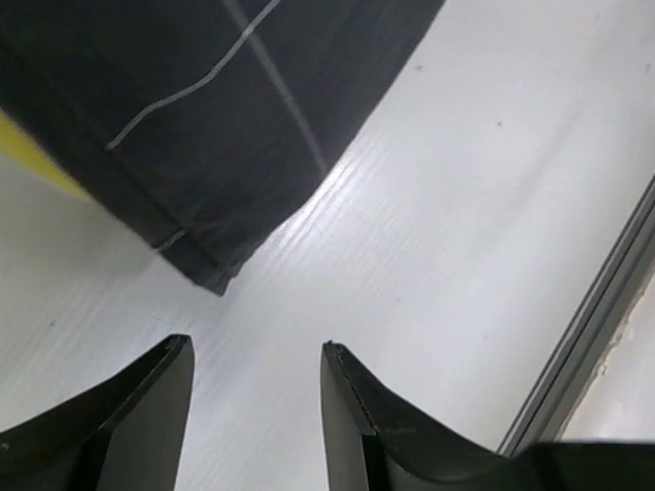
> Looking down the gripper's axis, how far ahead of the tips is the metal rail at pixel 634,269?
16.8cm.
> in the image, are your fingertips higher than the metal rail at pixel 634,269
No.
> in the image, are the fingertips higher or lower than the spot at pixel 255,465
Higher.
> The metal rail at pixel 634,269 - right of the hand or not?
yes
